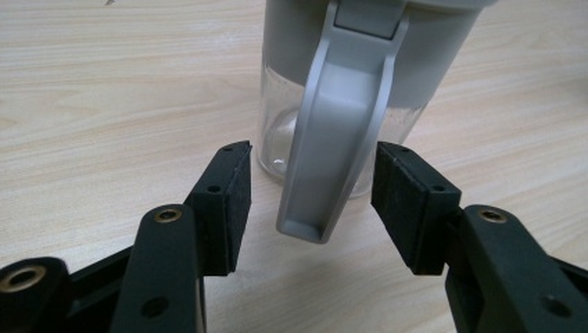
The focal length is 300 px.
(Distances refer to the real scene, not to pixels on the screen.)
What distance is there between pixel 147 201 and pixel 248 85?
0.356 ft

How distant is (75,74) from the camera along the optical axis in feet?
0.655

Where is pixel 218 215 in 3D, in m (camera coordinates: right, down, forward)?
(-0.019, 0.012, 0.077)

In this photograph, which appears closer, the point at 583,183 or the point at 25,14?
the point at 583,183

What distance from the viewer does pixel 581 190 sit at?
0.195 metres

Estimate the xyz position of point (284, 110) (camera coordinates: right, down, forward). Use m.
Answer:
(-0.004, -0.024, 0.129)

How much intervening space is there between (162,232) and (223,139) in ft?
0.392

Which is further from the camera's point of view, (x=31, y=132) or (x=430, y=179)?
(x=31, y=132)

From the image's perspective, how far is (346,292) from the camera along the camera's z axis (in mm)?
135

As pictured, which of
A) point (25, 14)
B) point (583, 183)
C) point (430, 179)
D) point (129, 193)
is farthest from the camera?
point (25, 14)

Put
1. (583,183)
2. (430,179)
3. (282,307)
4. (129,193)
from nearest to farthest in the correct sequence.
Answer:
(430,179) → (282,307) → (129,193) → (583,183)

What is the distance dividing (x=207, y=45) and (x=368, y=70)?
0.181 metres

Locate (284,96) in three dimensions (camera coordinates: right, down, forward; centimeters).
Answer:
(-0.4, -2.9, 12.5)

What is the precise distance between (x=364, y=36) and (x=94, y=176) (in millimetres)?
146

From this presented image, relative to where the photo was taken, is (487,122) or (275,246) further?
(487,122)

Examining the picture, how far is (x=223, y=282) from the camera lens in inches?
5.15

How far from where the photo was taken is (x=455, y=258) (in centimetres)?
7.4

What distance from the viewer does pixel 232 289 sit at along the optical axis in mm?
129

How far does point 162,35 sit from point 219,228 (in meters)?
0.220

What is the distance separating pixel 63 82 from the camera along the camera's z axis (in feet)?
0.634

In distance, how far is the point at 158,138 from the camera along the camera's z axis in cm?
17.5

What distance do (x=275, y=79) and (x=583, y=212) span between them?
20.4 cm

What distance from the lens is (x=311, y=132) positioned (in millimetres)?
98
